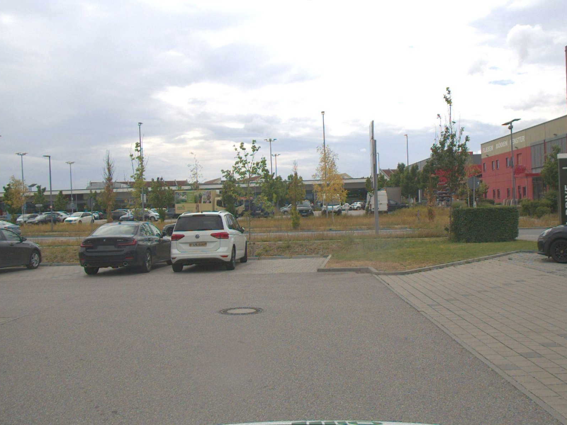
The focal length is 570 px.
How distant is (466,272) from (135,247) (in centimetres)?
888

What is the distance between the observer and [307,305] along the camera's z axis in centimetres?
935

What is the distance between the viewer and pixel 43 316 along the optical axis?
9014 millimetres

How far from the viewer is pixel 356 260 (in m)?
16.8

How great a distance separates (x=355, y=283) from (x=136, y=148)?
16.6m

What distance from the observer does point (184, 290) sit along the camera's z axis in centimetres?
1183

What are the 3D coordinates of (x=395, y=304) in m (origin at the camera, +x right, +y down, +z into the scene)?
(1.83, 1.43, 9.32)

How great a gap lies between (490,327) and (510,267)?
23.7ft

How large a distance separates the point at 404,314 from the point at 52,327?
500 cm

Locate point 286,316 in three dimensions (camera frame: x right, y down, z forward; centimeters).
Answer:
(5, 147, 845)

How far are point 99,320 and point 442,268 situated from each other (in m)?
8.77

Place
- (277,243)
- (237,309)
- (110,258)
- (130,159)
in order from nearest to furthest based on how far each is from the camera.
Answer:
(237,309) → (110,258) → (130,159) → (277,243)

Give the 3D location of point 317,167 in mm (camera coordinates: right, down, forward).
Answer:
(3202, -4015, 53565)

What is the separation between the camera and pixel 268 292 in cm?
1110

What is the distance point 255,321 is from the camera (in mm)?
8074

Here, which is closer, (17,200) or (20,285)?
(20,285)

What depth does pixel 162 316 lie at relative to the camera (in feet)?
29.1

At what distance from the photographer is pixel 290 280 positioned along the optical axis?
512 inches

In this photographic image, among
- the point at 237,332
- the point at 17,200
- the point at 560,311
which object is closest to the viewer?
the point at 237,332

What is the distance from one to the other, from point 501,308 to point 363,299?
91.5 inches

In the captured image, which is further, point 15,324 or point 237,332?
point 15,324

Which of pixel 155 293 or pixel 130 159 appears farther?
pixel 130 159

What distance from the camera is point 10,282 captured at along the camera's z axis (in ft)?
51.2
